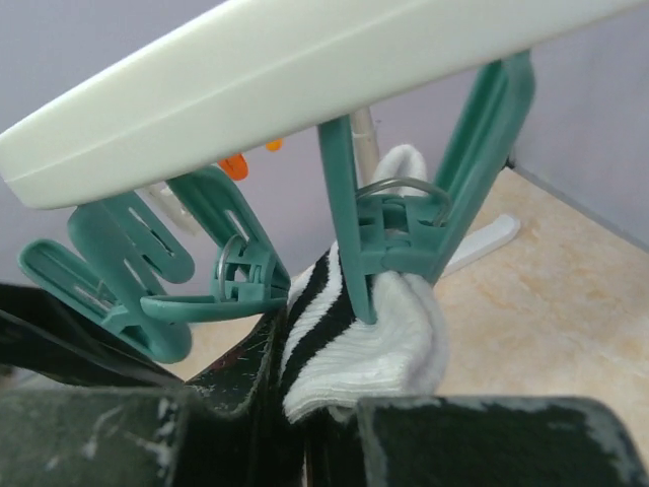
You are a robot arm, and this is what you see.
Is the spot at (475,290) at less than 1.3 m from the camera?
Yes
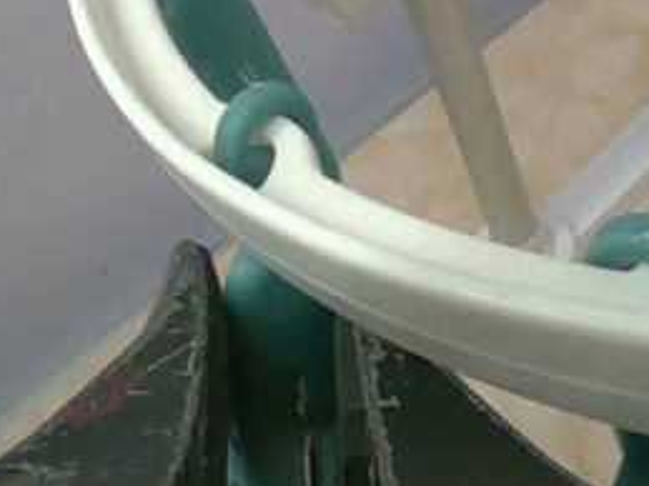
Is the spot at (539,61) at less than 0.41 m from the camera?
No
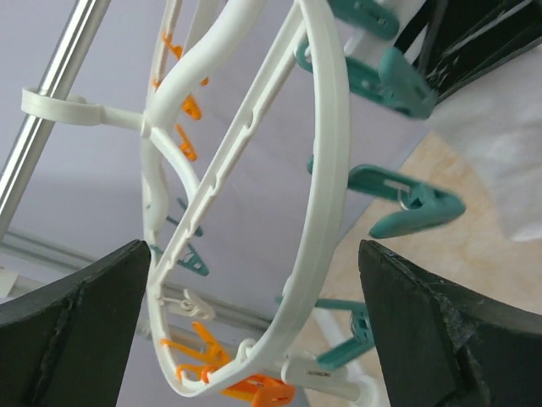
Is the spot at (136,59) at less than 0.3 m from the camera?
No
